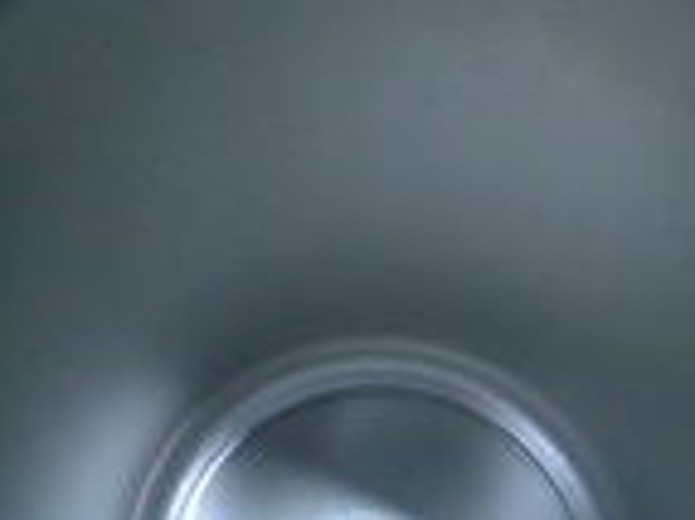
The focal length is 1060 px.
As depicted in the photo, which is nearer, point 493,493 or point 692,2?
point 692,2

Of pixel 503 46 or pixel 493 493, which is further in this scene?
pixel 493 493

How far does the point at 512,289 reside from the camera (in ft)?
0.353

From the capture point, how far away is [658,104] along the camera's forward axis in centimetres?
9.1

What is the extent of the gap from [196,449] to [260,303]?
0.018 m

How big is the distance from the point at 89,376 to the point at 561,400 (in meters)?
0.049

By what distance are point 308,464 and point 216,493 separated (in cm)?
1.0

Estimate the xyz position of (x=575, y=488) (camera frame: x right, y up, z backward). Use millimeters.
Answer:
(24, -24, -112)

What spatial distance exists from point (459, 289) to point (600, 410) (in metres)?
0.019

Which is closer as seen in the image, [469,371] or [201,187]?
[201,187]

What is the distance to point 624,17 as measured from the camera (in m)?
0.088

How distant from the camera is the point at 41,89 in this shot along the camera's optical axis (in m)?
0.081

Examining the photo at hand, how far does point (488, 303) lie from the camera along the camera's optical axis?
11.0 centimetres

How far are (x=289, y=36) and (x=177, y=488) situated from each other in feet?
0.161

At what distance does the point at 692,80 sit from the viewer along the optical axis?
0.088 m

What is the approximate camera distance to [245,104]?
3.68 inches

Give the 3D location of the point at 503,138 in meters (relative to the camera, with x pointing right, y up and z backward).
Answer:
(0.014, 0.011, -0.097)

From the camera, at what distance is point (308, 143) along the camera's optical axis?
97 millimetres

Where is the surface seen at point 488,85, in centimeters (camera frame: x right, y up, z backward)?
(1.3, 1.6, -9.5)

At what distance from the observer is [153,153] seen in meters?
0.091

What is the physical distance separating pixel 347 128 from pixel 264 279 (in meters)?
0.019
